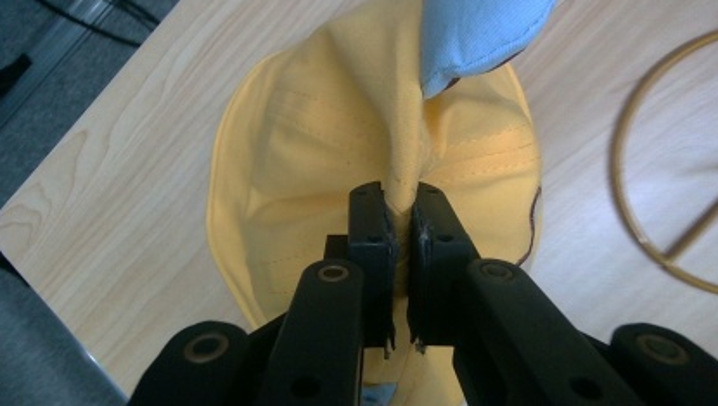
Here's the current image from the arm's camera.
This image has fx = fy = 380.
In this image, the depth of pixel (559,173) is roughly 23.4 cm.
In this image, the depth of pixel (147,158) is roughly 27.0 cm.
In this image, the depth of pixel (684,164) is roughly 22.4 cm.
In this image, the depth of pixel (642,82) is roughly 22.5 cm.
